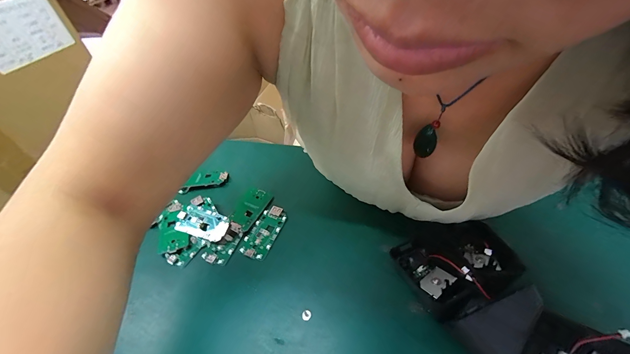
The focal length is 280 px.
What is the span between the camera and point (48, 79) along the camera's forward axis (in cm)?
34.7

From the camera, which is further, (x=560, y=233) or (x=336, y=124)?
(x=560, y=233)

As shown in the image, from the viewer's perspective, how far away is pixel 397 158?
0.207 meters

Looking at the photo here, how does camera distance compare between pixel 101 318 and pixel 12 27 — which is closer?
pixel 101 318

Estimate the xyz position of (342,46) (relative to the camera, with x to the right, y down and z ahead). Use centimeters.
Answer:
(1.7, -8.0, 17.0)

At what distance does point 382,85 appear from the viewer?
0.181 metres

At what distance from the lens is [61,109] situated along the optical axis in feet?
1.167

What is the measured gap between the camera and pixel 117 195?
0.557 feet

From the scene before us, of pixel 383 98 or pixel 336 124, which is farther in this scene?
pixel 336 124

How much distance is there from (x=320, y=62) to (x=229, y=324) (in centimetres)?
29.2

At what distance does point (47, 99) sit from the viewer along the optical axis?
345mm

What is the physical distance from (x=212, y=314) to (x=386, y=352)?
0.641ft

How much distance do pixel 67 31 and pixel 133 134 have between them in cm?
33.6

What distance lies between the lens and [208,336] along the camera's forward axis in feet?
1.004

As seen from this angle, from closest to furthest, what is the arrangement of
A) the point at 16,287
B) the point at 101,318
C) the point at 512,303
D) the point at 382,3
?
the point at 382,3
the point at 16,287
the point at 101,318
the point at 512,303

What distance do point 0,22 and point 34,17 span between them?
0.037m

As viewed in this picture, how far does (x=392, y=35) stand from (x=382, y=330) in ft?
0.849

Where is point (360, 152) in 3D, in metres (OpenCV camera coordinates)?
(0.038, -0.020, 0.225)

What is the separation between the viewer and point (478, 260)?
0.786 ft

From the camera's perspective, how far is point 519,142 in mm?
163

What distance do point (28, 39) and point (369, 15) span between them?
0.443m

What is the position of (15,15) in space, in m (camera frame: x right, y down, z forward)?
(-0.334, -0.180, 0.311)

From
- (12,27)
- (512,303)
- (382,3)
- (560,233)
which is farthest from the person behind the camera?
(12,27)
